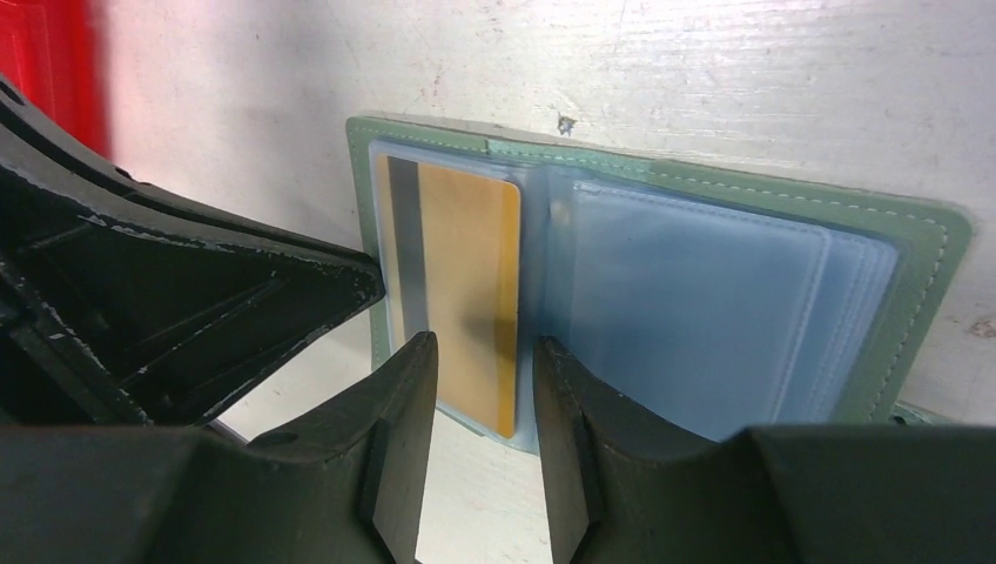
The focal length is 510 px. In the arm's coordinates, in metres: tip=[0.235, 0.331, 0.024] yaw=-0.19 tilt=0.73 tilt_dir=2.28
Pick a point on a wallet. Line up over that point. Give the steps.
Wallet: at (738, 290)
Going straight down, the gripper lands at: (495, 334)
Offset right in the picture ≈ 0.062 m
Offset up in the picture ≈ 0.029 m
Picture right, in the arm's axes = (cos(yaw), sin(yaw)) = (cos(-0.19), sin(-0.19)) = (0.982, -0.189)
Picture up, in the arm's axes = (-sin(yaw), cos(yaw)) = (0.189, 0.982)
Move = offset right × picture right + offset up × picture up = 0.062 × (0.982, -0.189) + 0.029 × (0.189, 0.982) = (0.066, 0.017) m
New position = tip + move = (0.235, 0.331) + (0.066, 0.017) = (0.301, 0.348) m
Length of the move = √(0.066² + 0.017²) = 0.068 m
Lined up before the move (within 0.02 m)? 0.068 ≥ 0.02, so no
